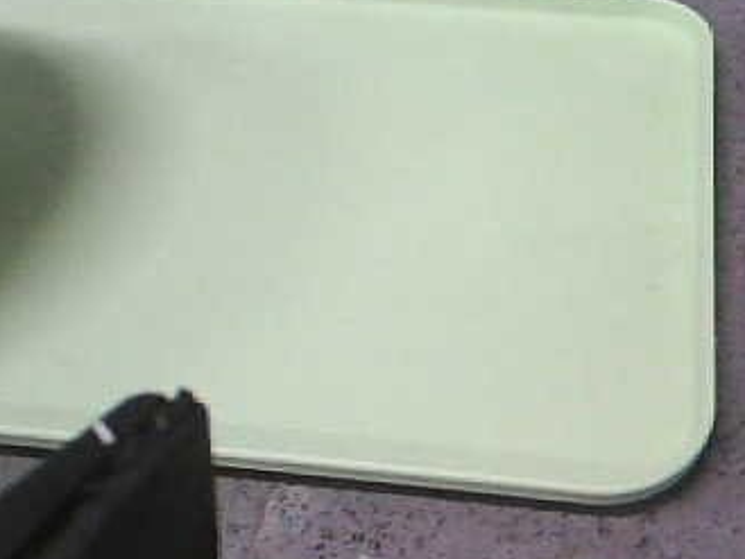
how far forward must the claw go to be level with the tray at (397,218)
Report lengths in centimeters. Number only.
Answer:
27.8
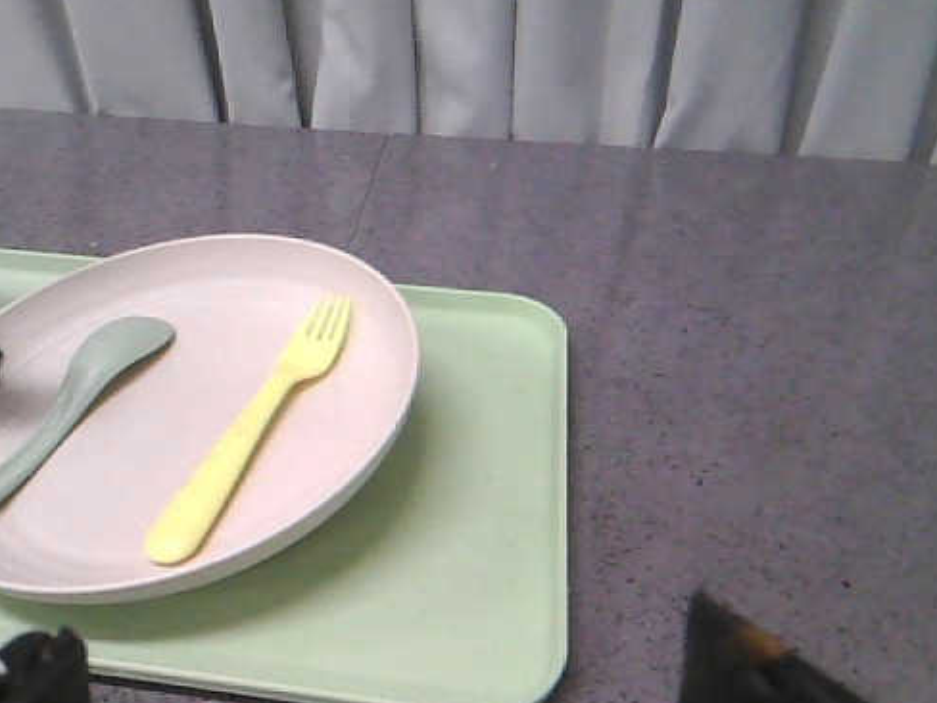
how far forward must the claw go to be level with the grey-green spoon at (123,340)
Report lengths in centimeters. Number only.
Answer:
36.7
